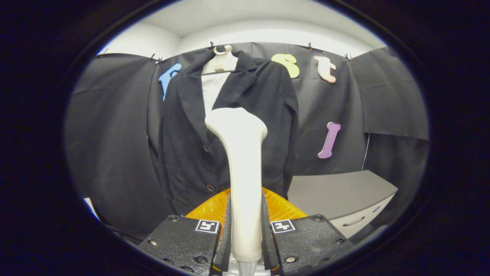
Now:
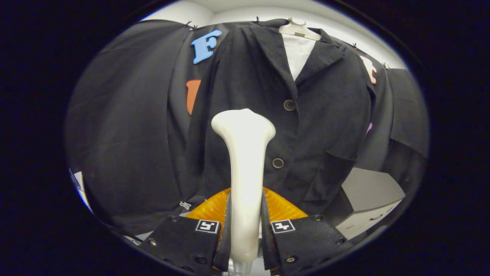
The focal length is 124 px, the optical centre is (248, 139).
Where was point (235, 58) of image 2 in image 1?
[170, 114]
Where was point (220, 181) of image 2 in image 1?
[184, 202]
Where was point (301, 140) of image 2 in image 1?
[222, 171]
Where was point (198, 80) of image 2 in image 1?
hidden
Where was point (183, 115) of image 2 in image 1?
hidden
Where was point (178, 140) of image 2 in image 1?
[163, 171]
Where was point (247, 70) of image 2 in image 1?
[178, 124]
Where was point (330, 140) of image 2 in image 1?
hidden
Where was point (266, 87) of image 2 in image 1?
[190, 136]
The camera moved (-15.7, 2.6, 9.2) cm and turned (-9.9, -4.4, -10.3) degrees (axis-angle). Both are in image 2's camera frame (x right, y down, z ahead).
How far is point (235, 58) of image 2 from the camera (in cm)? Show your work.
Same point in image 1: (170, 114)
Lens distortion: too large to triangulate
Depth ≈ 21.0 cm
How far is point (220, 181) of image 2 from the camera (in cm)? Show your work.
Same point in image 1: (184, 202)
Lens distortion: too large to triangulate
Depth ≈ 27.4 cm
